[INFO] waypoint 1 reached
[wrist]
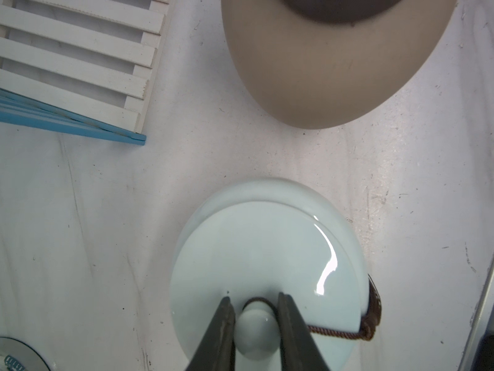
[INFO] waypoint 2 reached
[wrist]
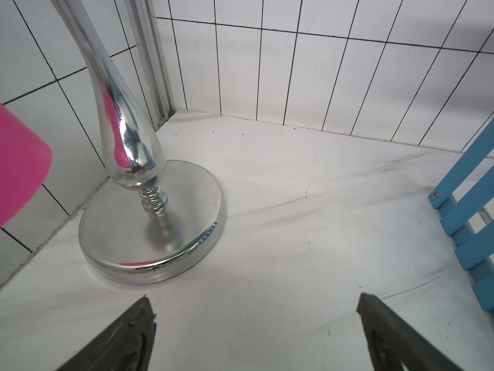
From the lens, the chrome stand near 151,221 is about 21 cm away.
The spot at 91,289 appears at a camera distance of 18 cm.
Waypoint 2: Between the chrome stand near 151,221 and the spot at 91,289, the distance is 7 cm.
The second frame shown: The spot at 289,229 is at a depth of 23 cm.
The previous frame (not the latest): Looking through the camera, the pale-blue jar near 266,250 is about 9 cm away.
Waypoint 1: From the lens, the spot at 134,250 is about 23 cm away.
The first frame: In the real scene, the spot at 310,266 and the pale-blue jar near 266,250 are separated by 2 cm, point to point.
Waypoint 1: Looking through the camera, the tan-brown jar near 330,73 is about 10 cm away.
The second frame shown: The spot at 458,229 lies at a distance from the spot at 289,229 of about 18 cm.
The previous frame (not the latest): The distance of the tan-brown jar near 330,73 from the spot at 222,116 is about 14 cm.
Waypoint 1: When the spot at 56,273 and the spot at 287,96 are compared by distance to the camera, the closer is the spot at 287,96.
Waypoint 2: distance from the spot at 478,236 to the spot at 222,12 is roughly 42 cm
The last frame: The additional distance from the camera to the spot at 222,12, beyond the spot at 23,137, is 23 cm.
